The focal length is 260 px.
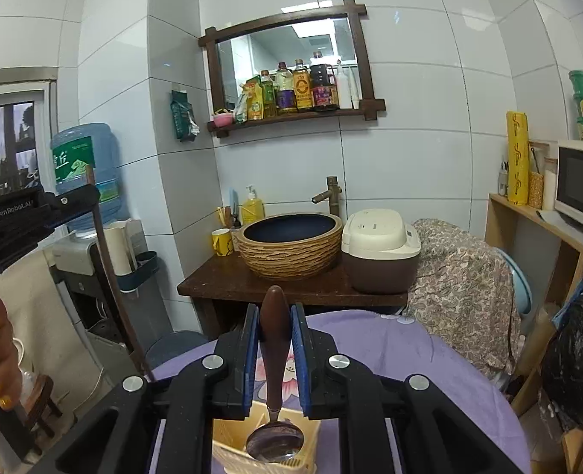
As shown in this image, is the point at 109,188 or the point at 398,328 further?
the point at 109,188

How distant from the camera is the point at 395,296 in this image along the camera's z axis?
0.709m

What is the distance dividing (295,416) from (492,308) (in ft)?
2.432

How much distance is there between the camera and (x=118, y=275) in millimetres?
744

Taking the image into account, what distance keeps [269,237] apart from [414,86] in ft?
2.941

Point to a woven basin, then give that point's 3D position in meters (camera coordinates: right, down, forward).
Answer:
[291, 247], at (0.001, 0.030, 0.780)

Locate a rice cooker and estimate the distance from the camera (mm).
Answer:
(379, 255), 655 mm

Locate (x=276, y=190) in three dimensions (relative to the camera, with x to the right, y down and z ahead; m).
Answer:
(-0.066, -0.212, 1.182)

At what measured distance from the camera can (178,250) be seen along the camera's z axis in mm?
928

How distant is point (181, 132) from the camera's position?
876 millimetres

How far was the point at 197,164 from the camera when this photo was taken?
1051 mm

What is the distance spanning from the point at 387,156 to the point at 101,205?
44.51 inches

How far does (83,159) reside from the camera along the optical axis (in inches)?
25.90

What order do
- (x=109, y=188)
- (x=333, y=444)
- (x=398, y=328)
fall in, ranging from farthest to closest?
(x=109, y=188) > (x=398, y=328) > (x=333, y=444)

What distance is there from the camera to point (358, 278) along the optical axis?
72.7 centimetres

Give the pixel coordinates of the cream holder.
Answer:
(231,443)

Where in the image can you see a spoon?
(274, 396)

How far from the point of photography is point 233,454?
0.683 ft

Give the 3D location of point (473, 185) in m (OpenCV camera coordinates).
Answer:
(0.819, -0.233, 0.957)

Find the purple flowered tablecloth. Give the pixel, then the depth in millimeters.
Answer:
(442, 359), 431 millimeters

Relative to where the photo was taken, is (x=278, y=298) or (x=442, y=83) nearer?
(x=278, y=298)

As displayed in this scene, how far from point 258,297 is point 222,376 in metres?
0.767
